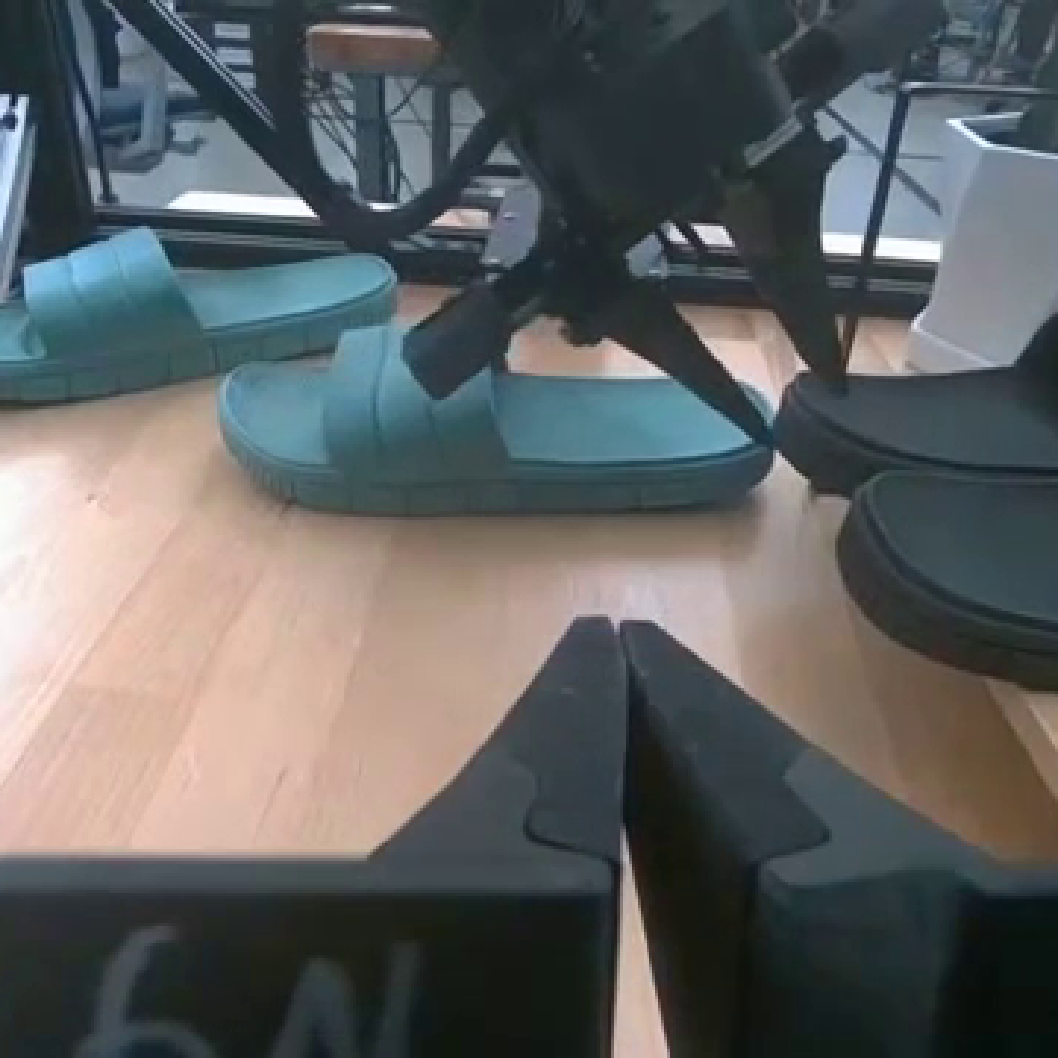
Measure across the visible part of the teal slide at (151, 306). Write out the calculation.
True span ≈ 8.5 cm
Edge pixels: (135, 230), (167, 382)
Span in the image = √((167 − 135)² + (382 − 230)²) = 155 px
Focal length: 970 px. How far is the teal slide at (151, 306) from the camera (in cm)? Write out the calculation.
Depth = focal length × true span ÷ span in the image = 970 × 8.5 ÷ 155 = 53.2 cm
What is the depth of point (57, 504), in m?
0.42
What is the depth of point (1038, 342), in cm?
40.9
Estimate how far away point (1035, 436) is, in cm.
36.2
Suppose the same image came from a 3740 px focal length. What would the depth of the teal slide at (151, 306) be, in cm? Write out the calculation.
Depth = focal length × true span ÷ span in the image = 3740 × 8.5 ÷ 155 = 205.1 cm
